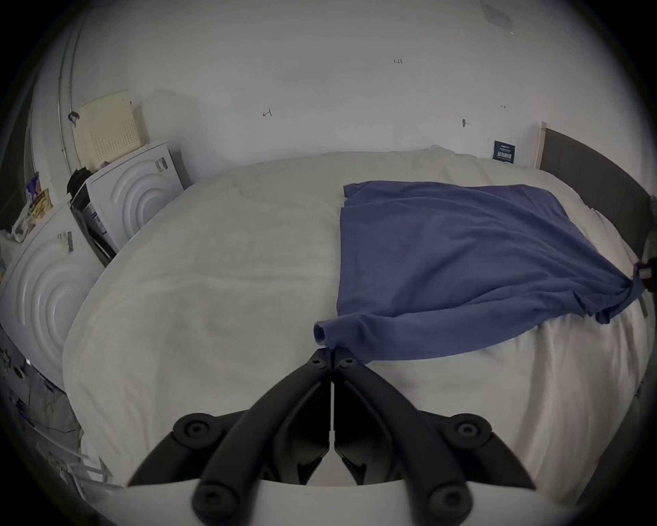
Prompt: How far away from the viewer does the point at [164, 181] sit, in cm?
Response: About 74.0cm

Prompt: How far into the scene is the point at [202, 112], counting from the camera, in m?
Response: About 0.704m

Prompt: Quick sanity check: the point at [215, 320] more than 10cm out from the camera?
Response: Yes

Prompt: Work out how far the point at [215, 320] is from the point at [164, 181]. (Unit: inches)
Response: About 41.3in

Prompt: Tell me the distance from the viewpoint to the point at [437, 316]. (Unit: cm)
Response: About 14.7cm

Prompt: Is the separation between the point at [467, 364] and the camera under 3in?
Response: No

